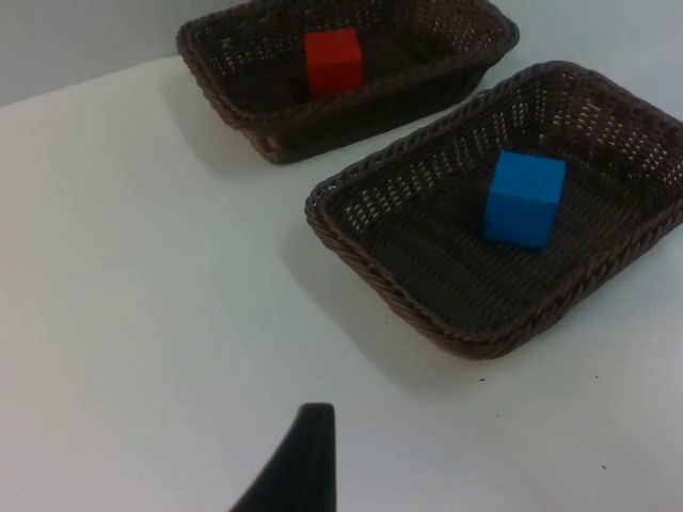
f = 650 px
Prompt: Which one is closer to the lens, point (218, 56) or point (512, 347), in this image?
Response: Point (512, 347)

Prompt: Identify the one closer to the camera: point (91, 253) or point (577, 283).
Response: Point (577, 283)

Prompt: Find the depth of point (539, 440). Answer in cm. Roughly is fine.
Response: 42 cm

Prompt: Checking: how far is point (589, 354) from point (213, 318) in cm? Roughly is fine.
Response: 27 cm

